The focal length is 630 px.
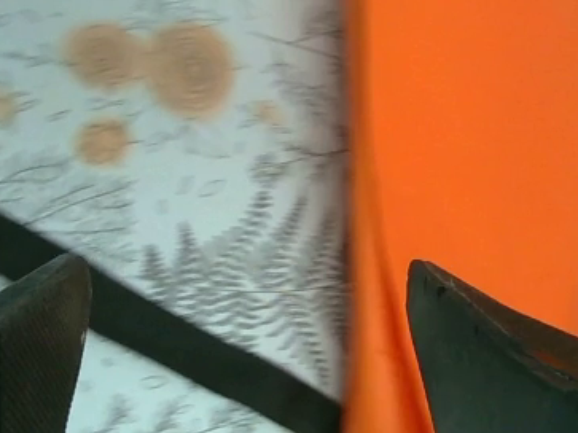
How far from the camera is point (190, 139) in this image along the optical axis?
289 millimetres

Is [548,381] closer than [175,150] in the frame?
Yes

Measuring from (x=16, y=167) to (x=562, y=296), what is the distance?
0.297m

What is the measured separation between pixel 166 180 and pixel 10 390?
0.190 m

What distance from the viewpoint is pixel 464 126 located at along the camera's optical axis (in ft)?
1.053

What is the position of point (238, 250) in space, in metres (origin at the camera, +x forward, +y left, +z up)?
(0.302, 0.025, -0.016)

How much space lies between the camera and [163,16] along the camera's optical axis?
0.929 ft

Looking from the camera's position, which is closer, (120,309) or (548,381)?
(548,381)

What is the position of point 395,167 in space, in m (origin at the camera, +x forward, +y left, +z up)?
(0.297, -0.050, 0.023)

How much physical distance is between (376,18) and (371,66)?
2.3 cm

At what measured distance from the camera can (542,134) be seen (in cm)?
35.1

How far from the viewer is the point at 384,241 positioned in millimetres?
298

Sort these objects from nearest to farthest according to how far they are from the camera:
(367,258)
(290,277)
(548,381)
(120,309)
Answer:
(548,381) → (120,309) → (367,258) → (290,277)

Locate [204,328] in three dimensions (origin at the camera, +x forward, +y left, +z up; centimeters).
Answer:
(29.2, 4.0, -5.2)

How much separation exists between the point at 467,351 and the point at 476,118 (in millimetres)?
238

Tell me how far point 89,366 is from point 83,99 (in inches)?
4.57

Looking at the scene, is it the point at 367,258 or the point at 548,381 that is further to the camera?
the point at 367,258

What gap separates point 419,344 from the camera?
5.51 inches

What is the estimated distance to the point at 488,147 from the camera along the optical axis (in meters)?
0.331

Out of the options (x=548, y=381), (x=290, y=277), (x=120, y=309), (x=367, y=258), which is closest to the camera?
(x=548, y=381)

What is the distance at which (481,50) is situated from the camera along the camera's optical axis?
326 millimetres

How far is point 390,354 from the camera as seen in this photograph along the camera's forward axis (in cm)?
30.3
